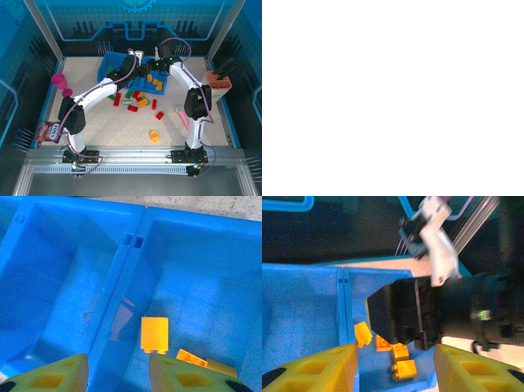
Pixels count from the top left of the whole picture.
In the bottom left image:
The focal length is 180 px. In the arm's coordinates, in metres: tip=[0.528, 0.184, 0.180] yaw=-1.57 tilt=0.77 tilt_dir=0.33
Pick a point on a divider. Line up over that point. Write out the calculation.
Divider: at (119, 289)
Where the gripper would land: (154, 351)
Error right in the picture ≈ -0.014 m
Error up in the picture ≈ 0.056 m
Picture right, in the arm's axes = (cos(yaw), sin(yaw)) = (cos(-1.57), sin(-1.57)) = (0.001, -1.000)
Picture up, in the arm's axes = (-sin(yaw), cos(yaw)) = (1.000, 0.001)
Move = error right × picture right + error up × picture up = -0.014 × (0.001, -1.000) + 0.056 × (1.000, 0.001) = (0.056, 0.014) m
Target = tip + move = (0.528, 0.184) + (0.056, 0.014) = (0.584, 0.198) m
Distance to move = √(0.056² + 0.014²) = 0.058 m
Lined up already (within 0.02 m)? 0.058 ≥ 0.02, so no
